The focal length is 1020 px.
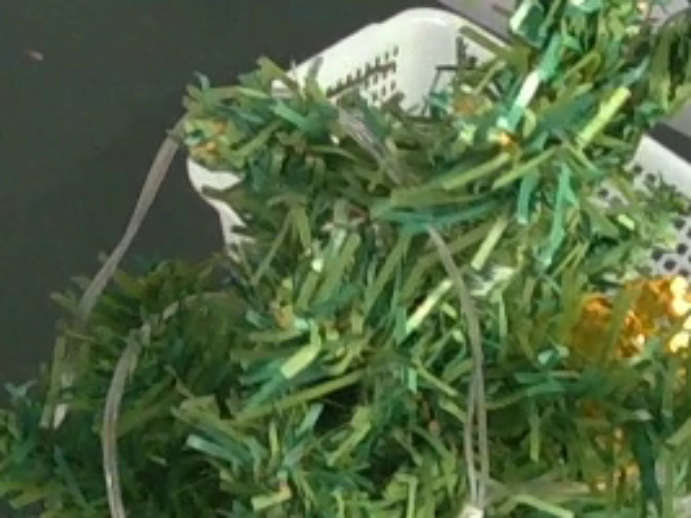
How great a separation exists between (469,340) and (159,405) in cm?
6.7

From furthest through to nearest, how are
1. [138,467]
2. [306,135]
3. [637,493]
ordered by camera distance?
[138,467] > [637,493] > [306,135]

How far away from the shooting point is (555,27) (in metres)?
0.155

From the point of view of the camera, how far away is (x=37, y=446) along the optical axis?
8.82 inches

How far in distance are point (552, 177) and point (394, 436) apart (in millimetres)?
70

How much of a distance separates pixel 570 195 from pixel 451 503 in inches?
3.06

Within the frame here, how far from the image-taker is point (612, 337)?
19.1cm

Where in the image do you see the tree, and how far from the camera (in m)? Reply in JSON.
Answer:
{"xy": [433, 384], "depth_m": 0.188}

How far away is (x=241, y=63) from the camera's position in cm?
77.5

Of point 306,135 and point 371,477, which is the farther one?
point 371,477

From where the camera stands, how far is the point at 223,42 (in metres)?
0.786

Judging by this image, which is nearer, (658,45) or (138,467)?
(658,45)

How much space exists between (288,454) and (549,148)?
0.072 metres

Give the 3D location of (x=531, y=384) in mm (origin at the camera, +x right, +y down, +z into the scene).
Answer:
(35, 23, 195)

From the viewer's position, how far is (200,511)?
0.216 meters

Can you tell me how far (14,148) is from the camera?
666 millimetres

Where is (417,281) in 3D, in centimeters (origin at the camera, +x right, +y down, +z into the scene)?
(1.2, 0.3, 17.5)

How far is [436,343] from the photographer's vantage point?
190 mm
